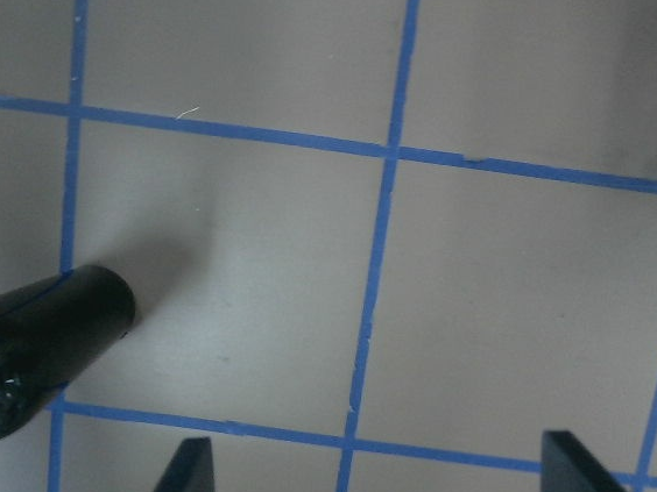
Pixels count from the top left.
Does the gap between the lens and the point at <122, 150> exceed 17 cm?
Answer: Yes
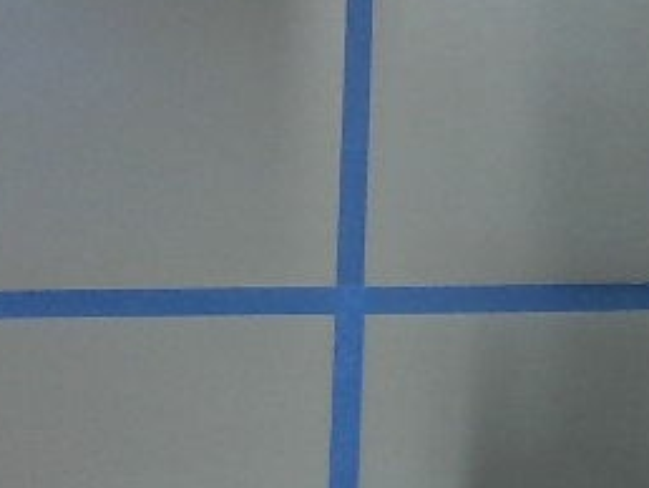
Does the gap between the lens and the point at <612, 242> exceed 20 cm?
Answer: Yes
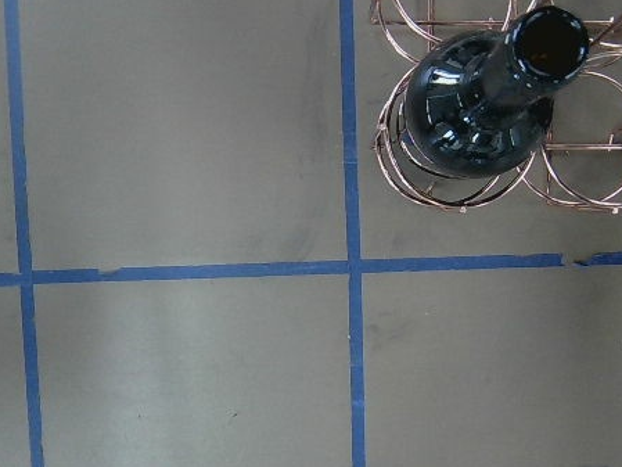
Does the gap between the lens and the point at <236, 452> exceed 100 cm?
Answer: No
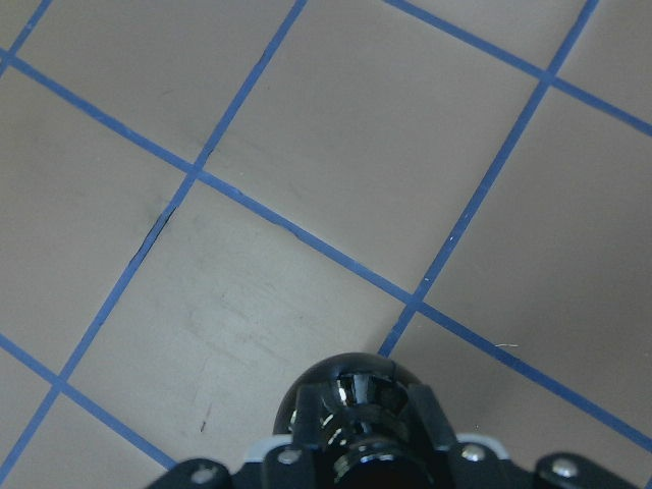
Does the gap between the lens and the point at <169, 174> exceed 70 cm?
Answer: No
